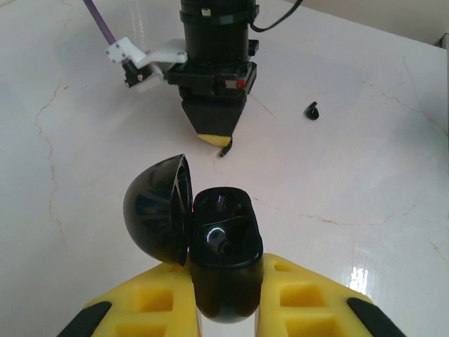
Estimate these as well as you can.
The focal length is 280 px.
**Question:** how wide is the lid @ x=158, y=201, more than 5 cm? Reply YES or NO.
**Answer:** NO.

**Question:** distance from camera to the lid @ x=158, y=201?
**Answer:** ~7.8 cm.

